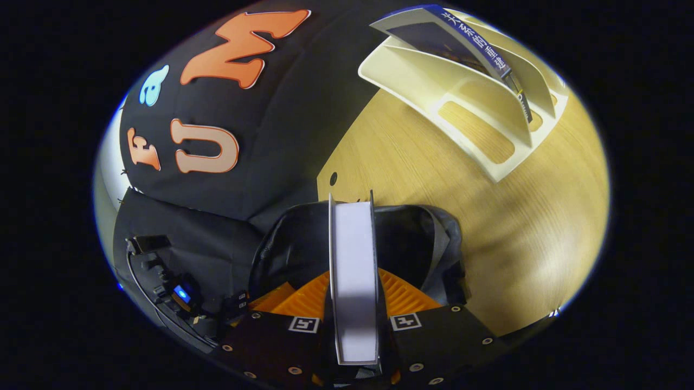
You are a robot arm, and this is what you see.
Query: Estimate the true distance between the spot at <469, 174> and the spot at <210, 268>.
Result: 1283 mm
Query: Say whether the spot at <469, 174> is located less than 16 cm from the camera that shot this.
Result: no
